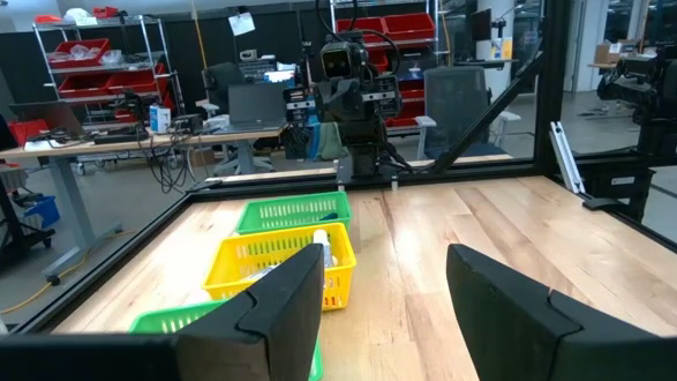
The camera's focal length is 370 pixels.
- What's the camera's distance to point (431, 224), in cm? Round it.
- roughly 57 centimeters
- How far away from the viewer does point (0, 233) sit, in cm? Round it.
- roughly 250 centimeters
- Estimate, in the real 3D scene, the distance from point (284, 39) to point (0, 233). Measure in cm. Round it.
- roughly 330 centimeters
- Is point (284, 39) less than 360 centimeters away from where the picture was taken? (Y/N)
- N
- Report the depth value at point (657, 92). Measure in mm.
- roughly 710 millimeters
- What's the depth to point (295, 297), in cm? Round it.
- roughly 8 centimeters
